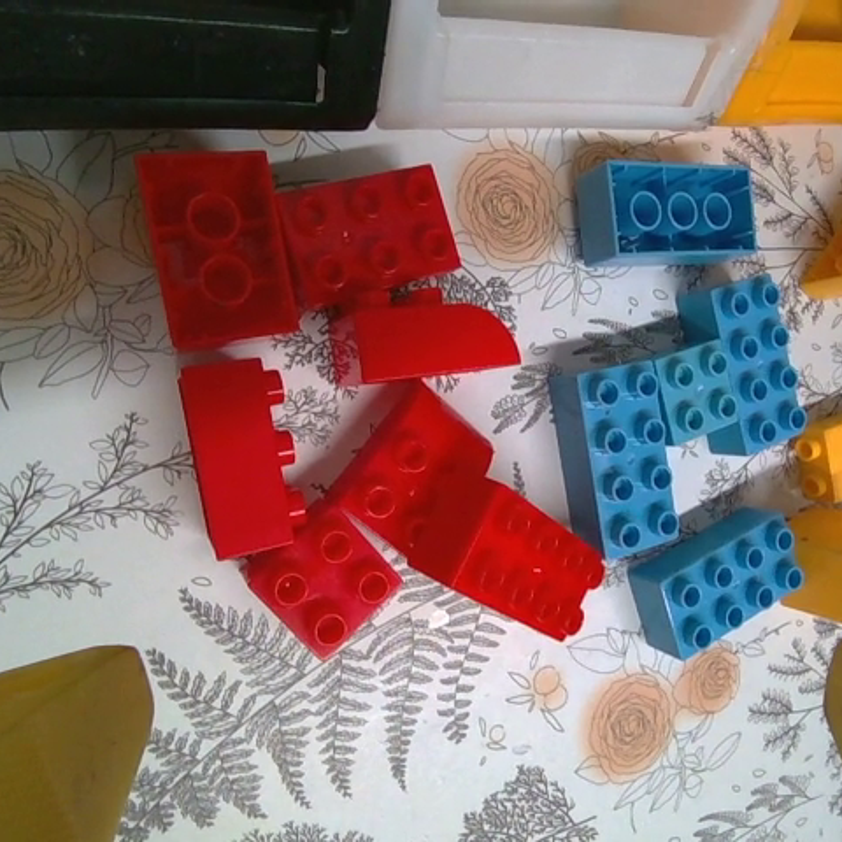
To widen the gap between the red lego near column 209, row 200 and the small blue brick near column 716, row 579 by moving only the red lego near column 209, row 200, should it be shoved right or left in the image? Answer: left
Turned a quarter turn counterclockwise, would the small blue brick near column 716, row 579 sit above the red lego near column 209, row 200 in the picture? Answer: yes
